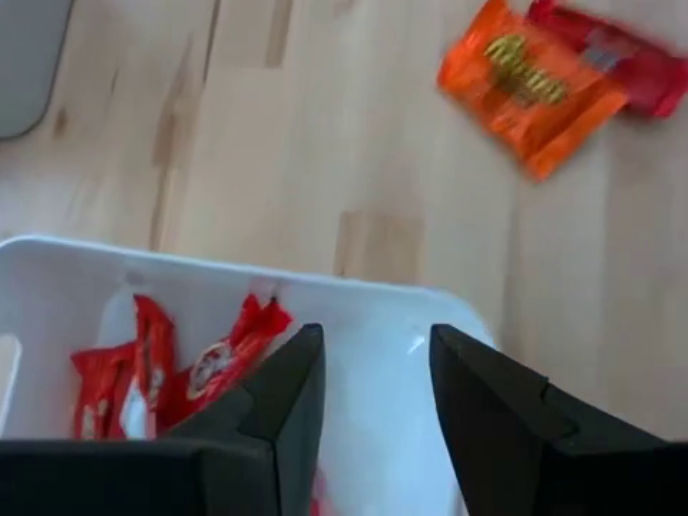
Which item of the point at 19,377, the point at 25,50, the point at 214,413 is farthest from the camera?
the point at 25,50

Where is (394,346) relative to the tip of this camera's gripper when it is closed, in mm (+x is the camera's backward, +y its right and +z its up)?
(-121, 17, -24)

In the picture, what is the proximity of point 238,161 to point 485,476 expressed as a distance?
216 mm

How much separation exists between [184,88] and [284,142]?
0.069 metres

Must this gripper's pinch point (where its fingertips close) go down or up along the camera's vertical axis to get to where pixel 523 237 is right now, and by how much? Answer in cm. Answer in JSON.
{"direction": "up", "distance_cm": 3.1}

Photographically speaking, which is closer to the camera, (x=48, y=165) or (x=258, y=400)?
(x=258, y=400)

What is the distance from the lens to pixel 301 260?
0.244 m

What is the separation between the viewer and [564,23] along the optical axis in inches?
9.07

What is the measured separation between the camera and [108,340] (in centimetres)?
23.8

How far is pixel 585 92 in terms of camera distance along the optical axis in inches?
8.69

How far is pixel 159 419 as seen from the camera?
0.204 m

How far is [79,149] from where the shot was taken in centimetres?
26.4

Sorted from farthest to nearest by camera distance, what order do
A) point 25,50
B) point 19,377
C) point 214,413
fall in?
point 25,50, point 19,377, point 214,413

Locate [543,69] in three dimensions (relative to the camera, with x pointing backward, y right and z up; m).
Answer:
(-0.225, 0.096, 0.091)

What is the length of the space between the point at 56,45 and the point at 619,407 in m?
0.364

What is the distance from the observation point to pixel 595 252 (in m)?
0.232

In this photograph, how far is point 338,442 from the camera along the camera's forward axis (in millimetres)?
225

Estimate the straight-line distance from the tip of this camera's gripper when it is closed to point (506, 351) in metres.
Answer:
0.141

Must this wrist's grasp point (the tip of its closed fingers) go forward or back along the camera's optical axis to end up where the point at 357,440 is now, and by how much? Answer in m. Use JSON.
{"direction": "forward", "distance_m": 0.115}

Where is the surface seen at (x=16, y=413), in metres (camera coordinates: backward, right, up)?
(-0.194, -0.140, -0.067)

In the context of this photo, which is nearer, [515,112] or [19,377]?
[19,377]

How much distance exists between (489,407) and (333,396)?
6.43 inches

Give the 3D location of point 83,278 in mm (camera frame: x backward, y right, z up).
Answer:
(-215, -122, -10)

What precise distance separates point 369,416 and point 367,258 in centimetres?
7.8

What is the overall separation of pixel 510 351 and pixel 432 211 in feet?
0.263

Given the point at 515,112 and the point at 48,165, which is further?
the point at 48,165

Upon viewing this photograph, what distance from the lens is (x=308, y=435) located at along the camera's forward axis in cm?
8.0
